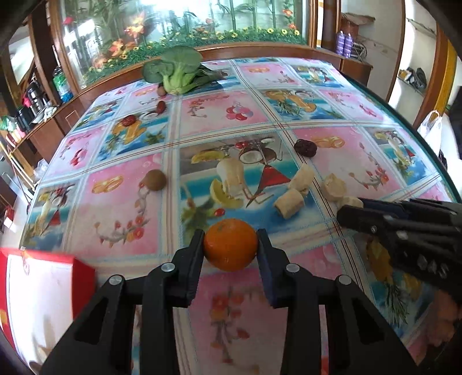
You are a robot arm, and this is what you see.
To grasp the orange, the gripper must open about 0.032 metres.
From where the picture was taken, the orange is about 0.098 metres away.
